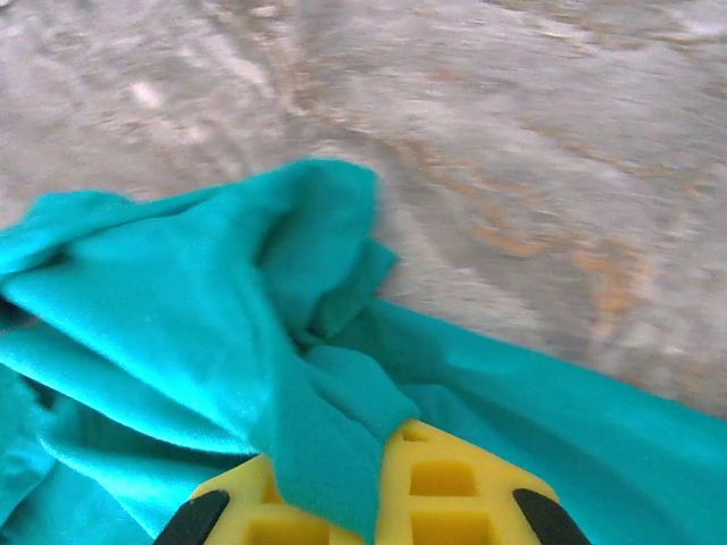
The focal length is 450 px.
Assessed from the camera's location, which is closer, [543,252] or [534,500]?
[534,500]

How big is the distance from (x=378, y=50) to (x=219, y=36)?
0.110m

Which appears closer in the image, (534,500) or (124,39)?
(534,500)

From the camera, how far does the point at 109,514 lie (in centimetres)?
22.8

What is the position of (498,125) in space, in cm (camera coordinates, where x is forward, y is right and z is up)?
(20.1, 6.1, 6.7)

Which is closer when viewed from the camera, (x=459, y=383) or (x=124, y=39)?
(x=459, y=383)

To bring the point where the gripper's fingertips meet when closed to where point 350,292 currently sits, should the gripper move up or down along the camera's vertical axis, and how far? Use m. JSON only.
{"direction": "up", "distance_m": 0.027}

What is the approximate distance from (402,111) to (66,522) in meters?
0.281

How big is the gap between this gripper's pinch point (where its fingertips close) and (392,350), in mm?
99

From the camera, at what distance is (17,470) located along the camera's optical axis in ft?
0.797

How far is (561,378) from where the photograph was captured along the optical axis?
170mm

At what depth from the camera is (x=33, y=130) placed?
12.82 inches

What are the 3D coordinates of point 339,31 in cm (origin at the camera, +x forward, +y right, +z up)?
(24.0, -1.4, 13.2)

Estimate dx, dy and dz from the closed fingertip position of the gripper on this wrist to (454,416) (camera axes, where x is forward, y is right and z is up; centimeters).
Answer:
(8.0, 3.4, -2.1)

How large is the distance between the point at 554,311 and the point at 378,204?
93 millimetres

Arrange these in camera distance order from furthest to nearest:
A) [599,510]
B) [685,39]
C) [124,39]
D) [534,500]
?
[124,39]
[685,39]
[599,510]
[534,500]

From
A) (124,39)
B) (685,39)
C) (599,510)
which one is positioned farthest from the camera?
(124,39)

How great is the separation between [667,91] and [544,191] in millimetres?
61

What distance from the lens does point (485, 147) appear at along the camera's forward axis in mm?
202

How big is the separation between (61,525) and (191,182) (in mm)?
202

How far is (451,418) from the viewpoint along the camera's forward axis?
17.3 centimetres

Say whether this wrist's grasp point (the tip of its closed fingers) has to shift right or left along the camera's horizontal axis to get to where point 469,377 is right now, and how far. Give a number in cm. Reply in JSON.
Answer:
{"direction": "right", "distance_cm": 4.1}

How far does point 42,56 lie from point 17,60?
0.029 metres

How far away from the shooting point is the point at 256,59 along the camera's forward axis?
0.848 ft

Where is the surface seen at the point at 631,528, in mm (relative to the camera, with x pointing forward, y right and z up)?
(148, 90, -86)

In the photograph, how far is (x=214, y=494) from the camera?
63 mm

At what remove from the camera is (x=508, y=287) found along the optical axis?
0.621 feet
